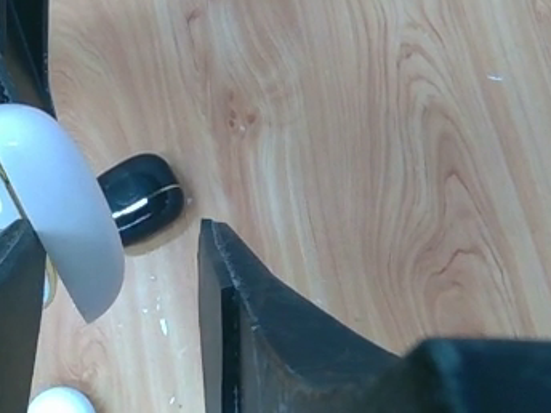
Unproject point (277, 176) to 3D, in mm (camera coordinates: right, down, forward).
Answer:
(0, -17, 386)

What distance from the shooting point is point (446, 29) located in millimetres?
396

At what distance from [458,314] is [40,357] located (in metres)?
0.220

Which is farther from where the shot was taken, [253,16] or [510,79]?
[253,16]

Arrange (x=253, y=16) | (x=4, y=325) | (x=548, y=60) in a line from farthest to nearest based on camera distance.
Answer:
(x=253, y=16) → (x=548, y=60) → (x=4, y=325)

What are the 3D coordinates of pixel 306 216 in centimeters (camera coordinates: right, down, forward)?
(1.5, 0.5, 37.9)

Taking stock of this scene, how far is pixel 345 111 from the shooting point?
39.1cm

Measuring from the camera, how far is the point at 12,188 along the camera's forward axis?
135mm

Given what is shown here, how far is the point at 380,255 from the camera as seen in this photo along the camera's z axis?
1.216 feet

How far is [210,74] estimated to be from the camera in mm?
405

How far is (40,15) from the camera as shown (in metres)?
0.172

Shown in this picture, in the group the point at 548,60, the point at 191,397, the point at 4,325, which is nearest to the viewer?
the point at 4,325

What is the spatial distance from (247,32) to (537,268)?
19.8 cm

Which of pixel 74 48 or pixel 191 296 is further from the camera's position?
pixel 74 48

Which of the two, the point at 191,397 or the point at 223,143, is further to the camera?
the point at 223,143

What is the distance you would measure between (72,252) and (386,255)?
0.252m

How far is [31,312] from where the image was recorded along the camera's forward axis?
0.126m

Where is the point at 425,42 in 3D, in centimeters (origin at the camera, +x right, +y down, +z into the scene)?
(8.0, -9.1, 39.6)

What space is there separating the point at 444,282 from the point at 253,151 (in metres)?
0.119

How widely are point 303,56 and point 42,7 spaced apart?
243 millimetres

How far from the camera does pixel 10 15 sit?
0.536 feet

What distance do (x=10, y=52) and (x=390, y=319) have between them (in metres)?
0.258

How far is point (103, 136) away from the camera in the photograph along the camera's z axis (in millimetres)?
403
